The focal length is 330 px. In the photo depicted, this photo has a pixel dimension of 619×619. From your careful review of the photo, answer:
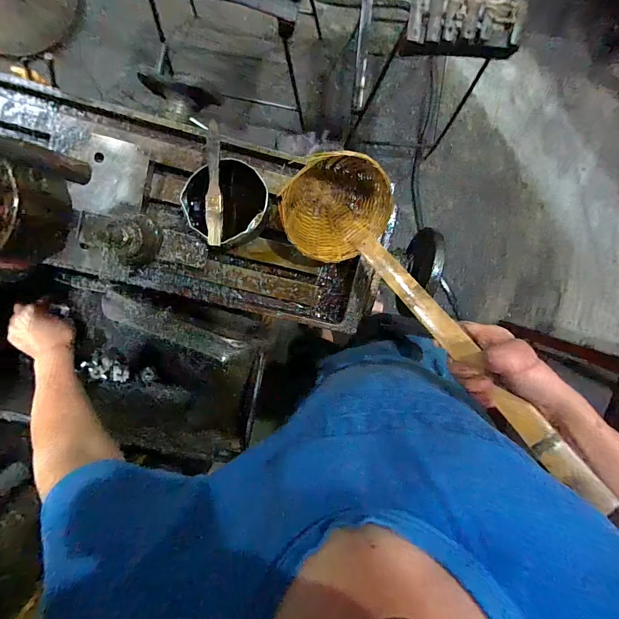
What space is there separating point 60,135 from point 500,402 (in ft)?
2.086

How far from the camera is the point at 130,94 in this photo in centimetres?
107.0

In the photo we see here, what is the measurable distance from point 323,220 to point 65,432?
1.345 ft

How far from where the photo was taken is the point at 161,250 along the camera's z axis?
0.450 metres

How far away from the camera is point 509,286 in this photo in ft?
4.560

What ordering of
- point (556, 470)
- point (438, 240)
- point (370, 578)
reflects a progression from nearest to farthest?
1. point (370, 578)
2. point (556, 470)
3. point (438, 240)

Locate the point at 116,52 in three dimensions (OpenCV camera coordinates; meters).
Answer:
(-0.758, -1.018, 1.284)

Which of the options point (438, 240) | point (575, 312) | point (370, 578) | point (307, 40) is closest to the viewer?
point (370, 578)

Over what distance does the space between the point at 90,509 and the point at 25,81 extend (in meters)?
0.546

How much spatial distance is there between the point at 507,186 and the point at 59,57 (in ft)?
5.927

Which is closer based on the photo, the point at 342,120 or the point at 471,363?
the point at 471,363

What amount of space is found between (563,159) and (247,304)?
152.2 cm

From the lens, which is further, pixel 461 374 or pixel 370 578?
pixel 461 374

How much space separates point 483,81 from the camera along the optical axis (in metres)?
1.285

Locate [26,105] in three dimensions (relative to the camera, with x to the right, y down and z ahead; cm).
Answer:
(-38.8, -28.3, 45.7)

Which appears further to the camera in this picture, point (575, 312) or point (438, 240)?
point (575, 312)

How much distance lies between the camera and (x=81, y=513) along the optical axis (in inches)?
11.94

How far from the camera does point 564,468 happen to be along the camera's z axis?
31.2 cm

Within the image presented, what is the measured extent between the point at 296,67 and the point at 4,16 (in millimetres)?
1051

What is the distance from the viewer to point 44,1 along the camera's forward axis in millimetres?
1195

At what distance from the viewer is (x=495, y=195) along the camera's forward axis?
4.295 ft

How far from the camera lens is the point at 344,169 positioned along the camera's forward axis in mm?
454

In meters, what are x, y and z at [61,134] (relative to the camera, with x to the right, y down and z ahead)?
(-0.335, -0.240, 0.452)
